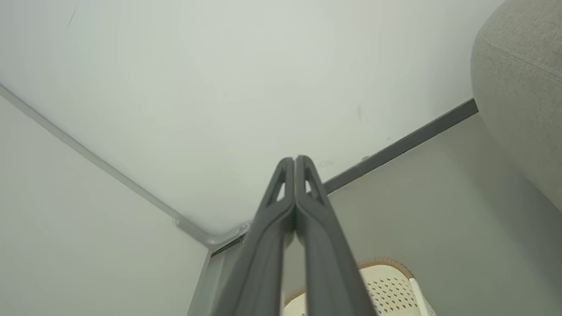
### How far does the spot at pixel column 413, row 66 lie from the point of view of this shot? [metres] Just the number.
0.70

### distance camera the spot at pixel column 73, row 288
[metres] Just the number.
0.71

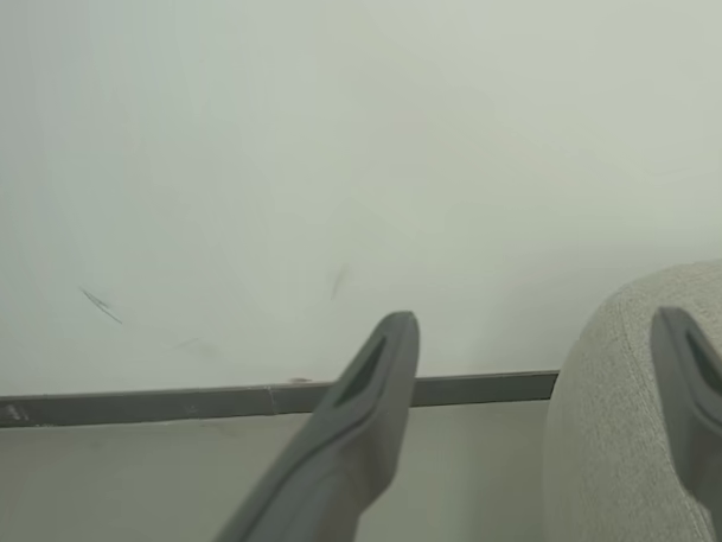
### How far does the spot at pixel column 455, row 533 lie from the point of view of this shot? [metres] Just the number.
0.62

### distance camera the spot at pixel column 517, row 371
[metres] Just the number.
0.75

